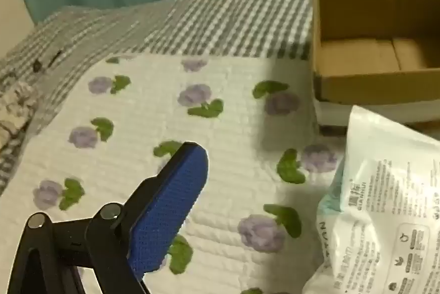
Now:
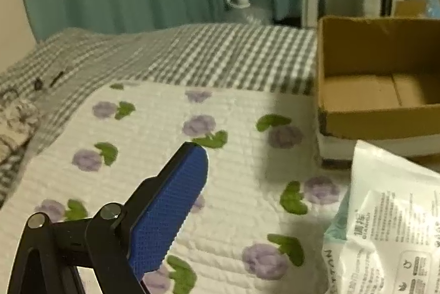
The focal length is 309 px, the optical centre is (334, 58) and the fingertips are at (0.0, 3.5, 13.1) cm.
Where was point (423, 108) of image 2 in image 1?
[422, 72]
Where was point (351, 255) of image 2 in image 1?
[345, 228]
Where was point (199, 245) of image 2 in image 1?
[195, 219]
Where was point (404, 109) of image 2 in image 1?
[403, 72]
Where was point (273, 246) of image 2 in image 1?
[270, 217]
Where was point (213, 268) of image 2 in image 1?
[210, 242]
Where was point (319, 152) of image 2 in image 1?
[316, 118]
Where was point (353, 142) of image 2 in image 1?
[349, 108]
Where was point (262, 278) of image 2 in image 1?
[259, 251]
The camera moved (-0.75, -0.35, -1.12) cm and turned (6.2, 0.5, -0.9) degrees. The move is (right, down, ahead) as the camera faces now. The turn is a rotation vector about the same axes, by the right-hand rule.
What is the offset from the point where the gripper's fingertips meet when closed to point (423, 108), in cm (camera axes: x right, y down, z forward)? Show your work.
In image 1: (422, 72)
Lens distortion: small
Without the rotation = (422, 72) rotated by (-6.2, -0.5, 0.9) degrees = (420, 107)
Shift in x = 420 - 423 = -3 px, too small to triangulate
Depth by eye ≈ 29.6 cm
Right of the camera ≈ 8.9 cm
Down from the camera ≈ 4.9 cm
Offset = (right, down, depth) - fingertips = (8.9, 4.9, 29.6) - (0.0, 3.5, 13.1) = (8.9, 1.4, 16.5) cm
Is that point where the fingertips would close? no
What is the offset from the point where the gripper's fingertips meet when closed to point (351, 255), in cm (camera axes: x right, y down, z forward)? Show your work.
In image 1: (345, 228)
Lens distortion: too large to triangulate
Depth by eye ≈ 17.9 cm
Right of the camera ≈ 1.2 cm
Down from the camera ≈ 13.4 cm
Offset = (right, down, depth) - fingertips = (1.2, 13.4, 17.9) - (0.0, 3.5, 13.1) = (1.2, 9.9, 4.8) cm
Is that point where the fingertips would close? no
